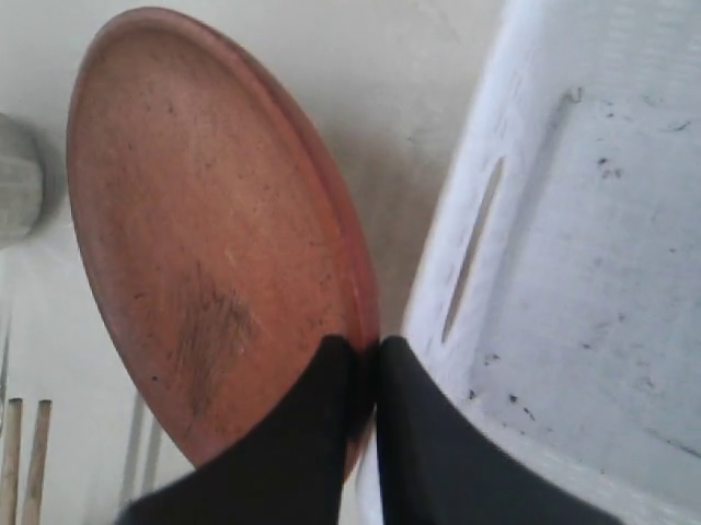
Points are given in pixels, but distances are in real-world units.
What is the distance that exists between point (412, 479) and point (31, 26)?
10.52 inches

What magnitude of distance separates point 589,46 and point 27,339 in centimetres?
27.4

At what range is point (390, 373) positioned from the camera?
0.325ft

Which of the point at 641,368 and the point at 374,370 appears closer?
the point at 374,370

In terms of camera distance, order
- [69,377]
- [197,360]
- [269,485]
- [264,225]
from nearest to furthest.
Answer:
1. [269,485]
2. [264,225]
3. [197,360]
4. [69,377]

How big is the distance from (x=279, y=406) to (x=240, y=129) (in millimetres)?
72

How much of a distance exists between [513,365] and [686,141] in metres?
0.097

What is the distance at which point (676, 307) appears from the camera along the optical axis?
18.6 cm

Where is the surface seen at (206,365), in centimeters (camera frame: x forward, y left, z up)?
(16.3, 4.3, -3.7)

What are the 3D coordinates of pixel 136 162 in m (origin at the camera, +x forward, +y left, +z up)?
(0.165, 0.065, 0.024)

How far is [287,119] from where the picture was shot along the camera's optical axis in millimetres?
114

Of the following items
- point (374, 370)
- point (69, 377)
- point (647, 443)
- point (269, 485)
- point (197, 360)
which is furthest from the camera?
point (69, 377)

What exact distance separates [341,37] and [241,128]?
97 mm

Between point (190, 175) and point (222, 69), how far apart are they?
0.122 feet

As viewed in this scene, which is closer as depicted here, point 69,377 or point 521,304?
point 521,304

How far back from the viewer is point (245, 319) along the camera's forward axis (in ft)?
0.489

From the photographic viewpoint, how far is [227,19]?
8.74 inches

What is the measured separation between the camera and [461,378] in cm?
20.6

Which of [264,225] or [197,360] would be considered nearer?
[264,225]

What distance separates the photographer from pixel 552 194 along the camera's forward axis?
19.5 cm

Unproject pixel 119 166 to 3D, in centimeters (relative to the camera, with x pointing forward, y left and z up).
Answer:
(17.0, 7.2, 2.3)

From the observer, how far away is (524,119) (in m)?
0.194

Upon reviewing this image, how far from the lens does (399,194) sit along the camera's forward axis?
0.684 ft
